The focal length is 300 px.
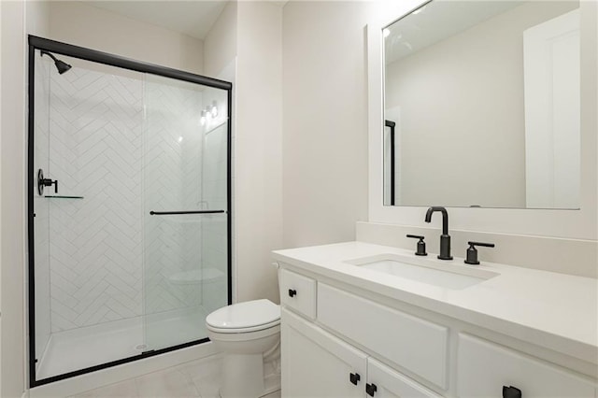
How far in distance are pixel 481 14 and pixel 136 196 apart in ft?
8.44

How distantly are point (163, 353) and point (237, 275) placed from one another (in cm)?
69

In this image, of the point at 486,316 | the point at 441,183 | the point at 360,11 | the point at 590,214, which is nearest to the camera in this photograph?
the point at 486,316

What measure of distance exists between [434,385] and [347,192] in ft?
3.76

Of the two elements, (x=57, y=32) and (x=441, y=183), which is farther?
(x=57, y=32)

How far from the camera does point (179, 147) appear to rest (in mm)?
2387

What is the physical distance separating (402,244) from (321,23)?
4.92 ft

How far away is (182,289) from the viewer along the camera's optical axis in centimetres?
237

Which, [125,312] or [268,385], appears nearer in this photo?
[268,385]

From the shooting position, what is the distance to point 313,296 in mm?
1096

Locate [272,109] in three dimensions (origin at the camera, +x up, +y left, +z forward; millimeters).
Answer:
(702, 209, 2326)

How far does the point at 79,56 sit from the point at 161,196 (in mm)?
1014

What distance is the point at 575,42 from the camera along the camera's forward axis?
932 mm

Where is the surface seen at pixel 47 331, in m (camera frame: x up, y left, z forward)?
(-0.94, 1.79, 2.10)

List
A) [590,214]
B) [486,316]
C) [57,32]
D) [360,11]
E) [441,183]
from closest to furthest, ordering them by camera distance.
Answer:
[486,316] → [590,214] → [441,183] → [360,11] → [57,32]

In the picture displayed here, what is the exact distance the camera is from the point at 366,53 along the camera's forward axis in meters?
1.60

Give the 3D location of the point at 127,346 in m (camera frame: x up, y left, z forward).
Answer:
(-1.05, 1.22, 2.11)

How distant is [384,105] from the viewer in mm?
1516

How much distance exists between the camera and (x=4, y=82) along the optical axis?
1.21 m

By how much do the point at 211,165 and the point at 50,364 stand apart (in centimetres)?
164

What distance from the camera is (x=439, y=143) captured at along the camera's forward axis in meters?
1.33

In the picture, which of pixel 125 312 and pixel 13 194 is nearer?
pixel 13 194

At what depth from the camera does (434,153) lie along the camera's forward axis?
4.42ft
